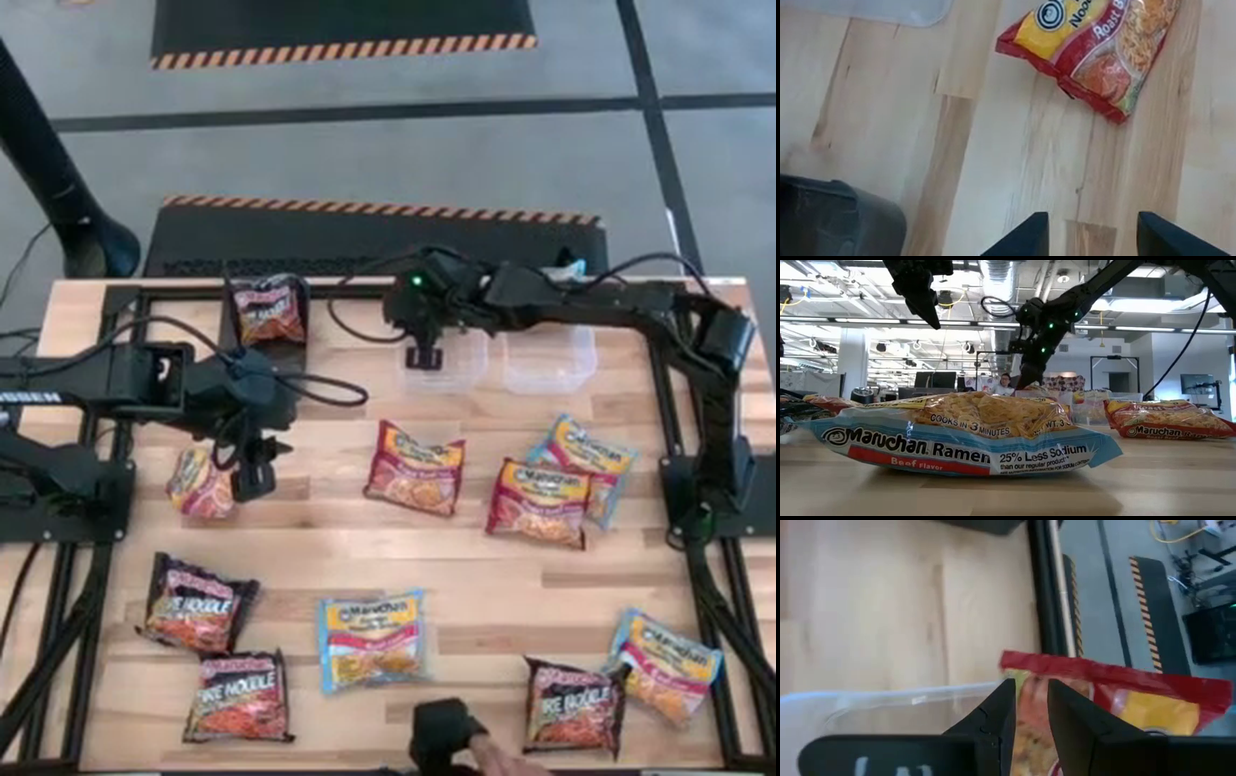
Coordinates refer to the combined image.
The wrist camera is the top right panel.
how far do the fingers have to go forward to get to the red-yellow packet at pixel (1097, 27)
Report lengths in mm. 194mm
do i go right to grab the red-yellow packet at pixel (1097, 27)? yes
